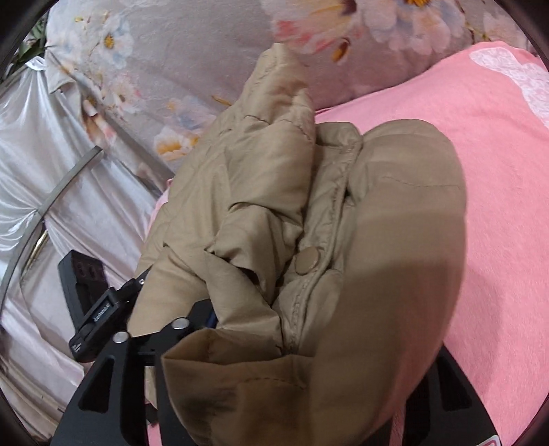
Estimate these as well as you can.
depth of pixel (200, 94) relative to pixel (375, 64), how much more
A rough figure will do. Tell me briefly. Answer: Pixel (200, 94) sits 147 mm further back.
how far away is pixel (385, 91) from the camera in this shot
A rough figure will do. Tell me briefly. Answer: Looks like 284 mm.
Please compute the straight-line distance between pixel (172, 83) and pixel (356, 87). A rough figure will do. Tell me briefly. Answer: Around 424 mm, point to point.
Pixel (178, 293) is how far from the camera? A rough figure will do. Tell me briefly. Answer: The camera is 89 mm from pixel (178, 293).
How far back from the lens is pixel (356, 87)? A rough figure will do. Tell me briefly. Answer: I'd estimate 326 mm.
